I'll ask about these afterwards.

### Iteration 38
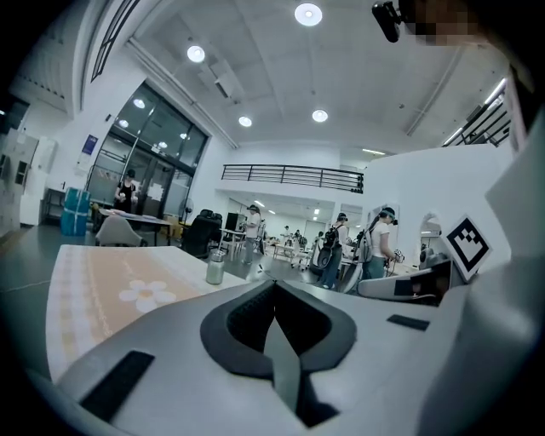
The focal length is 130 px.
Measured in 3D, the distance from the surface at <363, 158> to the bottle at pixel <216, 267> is 22 feet.
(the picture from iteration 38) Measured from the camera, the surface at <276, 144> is 18 feet away.
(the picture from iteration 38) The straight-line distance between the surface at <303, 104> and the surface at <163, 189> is 19 feet.

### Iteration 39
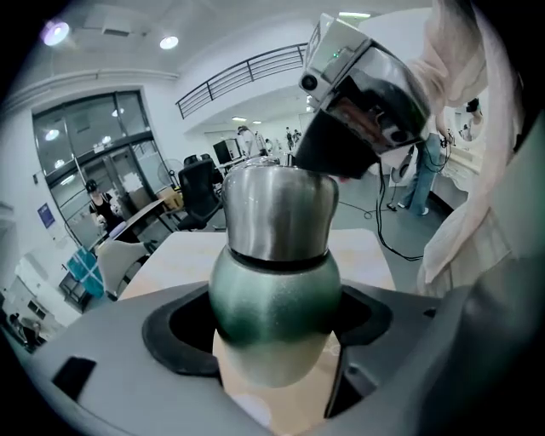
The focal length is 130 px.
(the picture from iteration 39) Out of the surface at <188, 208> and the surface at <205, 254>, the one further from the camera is the surface at <188, 208>.
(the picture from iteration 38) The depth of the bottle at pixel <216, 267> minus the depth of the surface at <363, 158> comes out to -14 feet.
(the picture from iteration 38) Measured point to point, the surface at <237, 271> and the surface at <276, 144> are 18 feet apart.
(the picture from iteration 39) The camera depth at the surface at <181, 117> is 12 feet.
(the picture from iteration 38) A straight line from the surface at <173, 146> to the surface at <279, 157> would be 14 feet long.
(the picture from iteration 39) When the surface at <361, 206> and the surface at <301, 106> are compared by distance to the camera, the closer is the surface at <361, 206>.
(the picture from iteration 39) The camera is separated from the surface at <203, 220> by 4 feet.
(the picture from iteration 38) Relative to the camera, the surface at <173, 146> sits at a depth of 12 feet.
